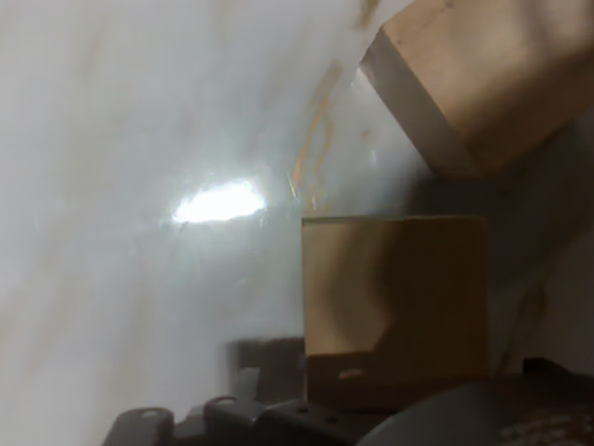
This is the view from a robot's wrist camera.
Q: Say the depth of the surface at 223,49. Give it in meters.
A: That's 0.247 m.
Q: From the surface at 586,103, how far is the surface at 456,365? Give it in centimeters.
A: The distance is about 9.1 cm.
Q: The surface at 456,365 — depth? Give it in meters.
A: The depth is 0.191 m.
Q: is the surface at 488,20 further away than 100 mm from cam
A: Yes.
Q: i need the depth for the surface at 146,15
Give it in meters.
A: Approximately 0.246 m.
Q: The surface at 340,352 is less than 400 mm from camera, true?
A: Yes.
